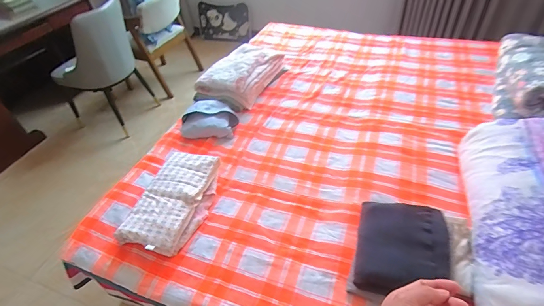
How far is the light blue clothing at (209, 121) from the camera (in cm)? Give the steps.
Endpoints: (181, 120), (238, 118)
True span ~ 27.2 cm
Apparent span = sqrt((238 - 181)**2 + (120 - 118)**2) = 57 px
Focal length ~ 300 px
Depth = focal length * true span / apparent span = 300 * 27.2 / 57 = 143.2 cm
